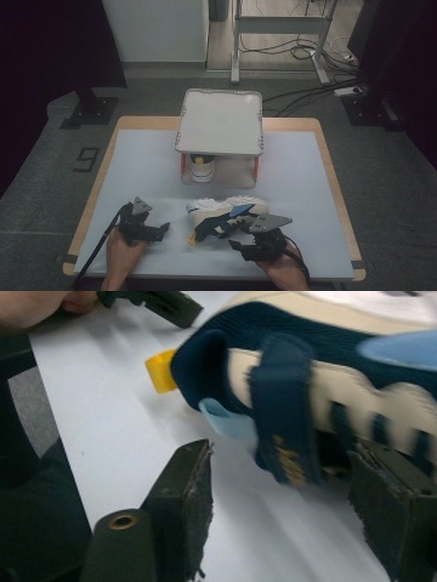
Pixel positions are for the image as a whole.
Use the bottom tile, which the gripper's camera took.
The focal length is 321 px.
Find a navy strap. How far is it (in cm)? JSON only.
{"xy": [281, 407], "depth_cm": 12.9}
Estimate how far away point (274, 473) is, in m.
0.151
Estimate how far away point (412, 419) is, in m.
0.119
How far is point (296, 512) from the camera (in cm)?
16.3
